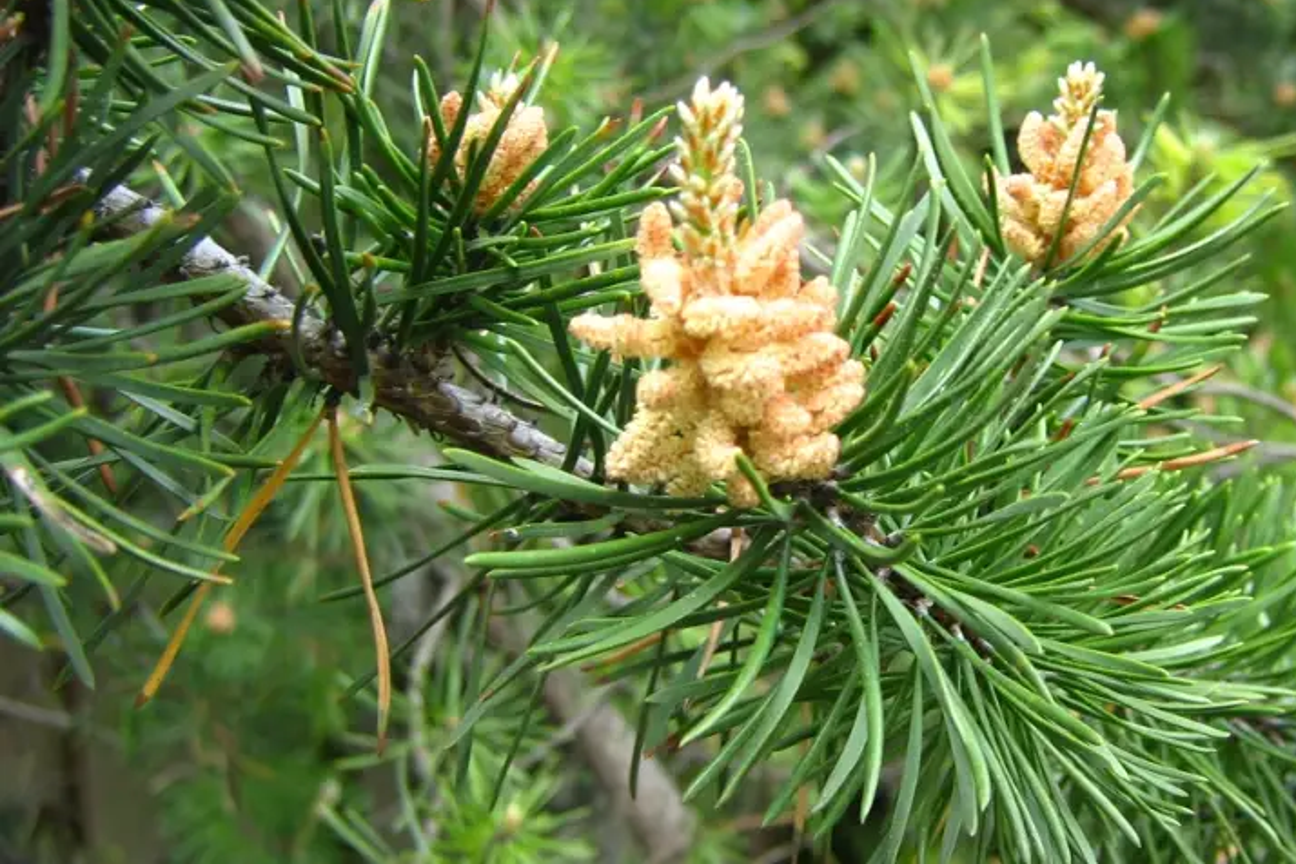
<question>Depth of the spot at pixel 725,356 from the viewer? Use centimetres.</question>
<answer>around 20.8 centimeters</answer>
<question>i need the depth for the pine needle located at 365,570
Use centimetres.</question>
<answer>around 23.6 centimeters</answer>
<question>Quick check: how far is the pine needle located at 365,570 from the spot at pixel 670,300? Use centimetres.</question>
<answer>around 5.7 centimeters</answer>
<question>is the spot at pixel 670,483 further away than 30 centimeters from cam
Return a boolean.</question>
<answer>false</answer>
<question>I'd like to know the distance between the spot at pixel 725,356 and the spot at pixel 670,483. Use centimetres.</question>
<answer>around 1.8 centimeters</answer>
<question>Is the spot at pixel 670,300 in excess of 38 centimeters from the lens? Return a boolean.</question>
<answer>false</answer>
